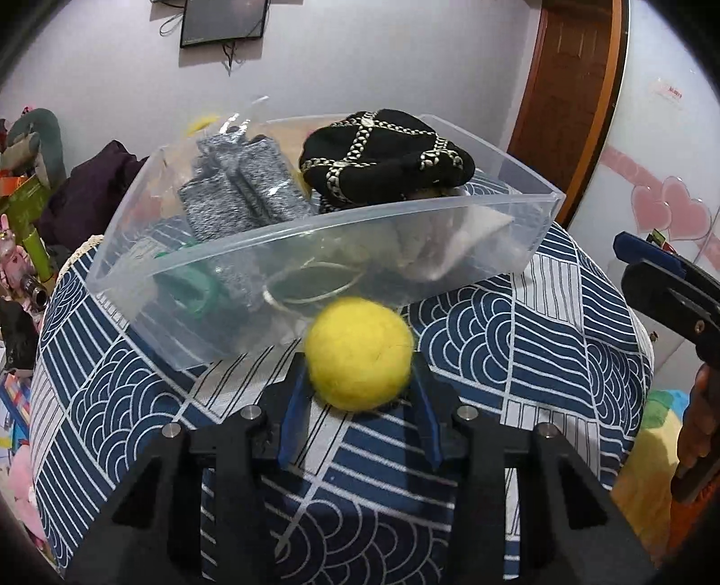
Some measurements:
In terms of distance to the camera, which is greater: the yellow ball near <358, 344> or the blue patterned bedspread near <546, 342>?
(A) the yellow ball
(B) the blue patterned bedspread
(B)
